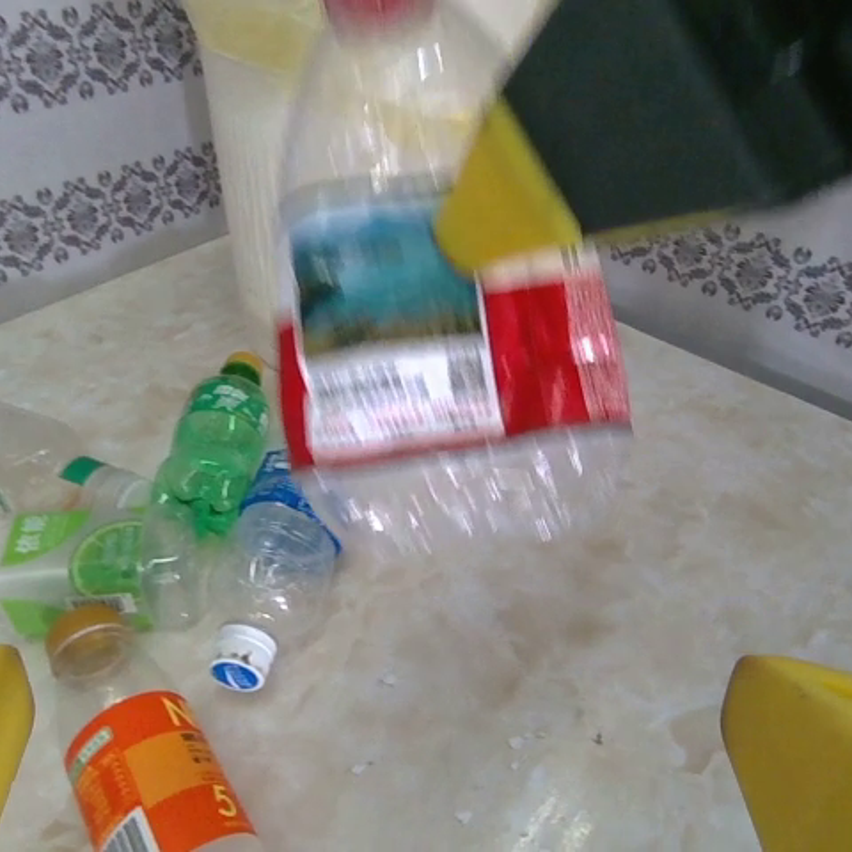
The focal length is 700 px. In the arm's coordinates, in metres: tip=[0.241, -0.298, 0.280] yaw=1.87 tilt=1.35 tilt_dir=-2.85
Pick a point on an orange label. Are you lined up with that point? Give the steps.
Orange label: pixel (153, 788)
Going straight down, the gripper lands: below the picture
Offset right in the picture: about -0.074 m
Offset up in the picture: about 0.074 m
Picture right, in the arm's axes = (cos(yaw), sin(yaw)) = (cos(1.87), sin(1.87)) = (-0.295, 0.956)
Picture up, in the arm's axes = (-sin(yaw), cos(yaw)) = (-0.956, -0.295)
Move = offset right * picture right + offset up * picture up = -0.074 * (-0.295, 0.956) + 0.074 * (-0.956, -0.295) = (-0.049, -0.093) m
Goal = tip + move = (0.241, -0.298) + (-0.049, -0.093) = (0.192, -0.391) m
Distance to move = sqrt((-0.049)^2 + (-0.093)^2) = 0.105 m
Lined up (within 0.02 m)? 0.105 >= 0.02, so no
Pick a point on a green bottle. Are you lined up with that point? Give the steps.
Green bottle: pixel (208, 471)
Going straight down, the gripper lands: below the picture
Offset right in the picture: about -0.088 m
Offset up in the picture: about 0.263 m
Picture right, in the arm's axes = (cos(yaw), sin(yaw)) = (cos(1.87), sin(1.87)) = (-0.295, 0.956)
Picture up, in the arm's axes = (-sin(yaw), cos(yaw)) = (-0.956, -0.295)
Move = offset right * picture right + offset up * picture up = -0.088 * (-0.295, 0.956) + 0.263 * (-0.956, -0.295) = (-0.225, -0.162) m
Goal = tip + move = (0.241, -0.298) + (-0.225, -0.162) = (0.016, -0.460) m
Distance to move = sqrt((-0.225)^2 + (-0.162)^2) = 0.277 m
Lined up (within 0.02 m)? 0.277 >= 0.02, so no
